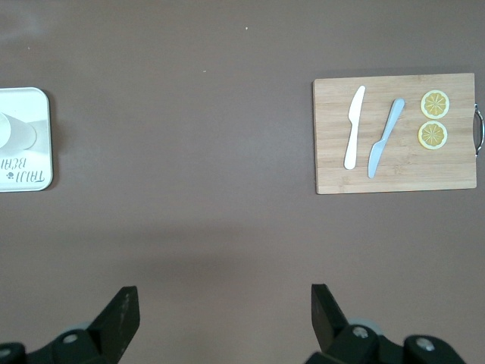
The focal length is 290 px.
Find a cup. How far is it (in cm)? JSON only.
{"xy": [17, 134], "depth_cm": 57.2}
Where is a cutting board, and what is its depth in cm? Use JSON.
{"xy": [410, 167], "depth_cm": 60.6}
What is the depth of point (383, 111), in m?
0.604
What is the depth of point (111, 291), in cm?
63.5
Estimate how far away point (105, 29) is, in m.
0.623
